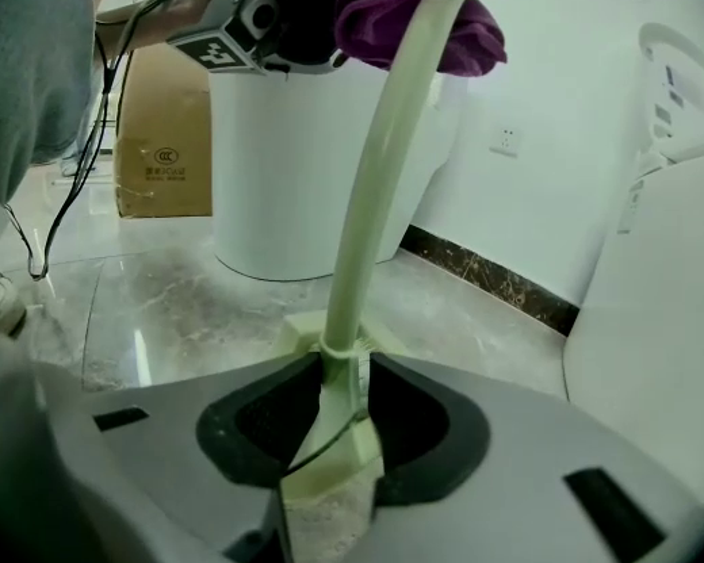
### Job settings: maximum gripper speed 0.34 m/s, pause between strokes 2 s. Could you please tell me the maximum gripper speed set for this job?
0.34 m/s

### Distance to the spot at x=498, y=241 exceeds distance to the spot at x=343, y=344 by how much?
16.8 inches

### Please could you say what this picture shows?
A gripper holds a pale green handle with a wider base over a shiny tiled floor, with white fixtures, a cardboard box and a purple cloth nearby.

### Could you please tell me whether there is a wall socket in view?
Yes, there is.

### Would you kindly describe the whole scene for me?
The view looks out over a gripper with grey and black jaws around a pale green handled tool, above a glossy marble-look floor. Behind it are a large white fixture, a brown cardboard box and a white wall with a dark skirting strip, while another white object stands on the right. At the top there is a purple cloth beside a grey and black device, and part of a person is visible on the left.

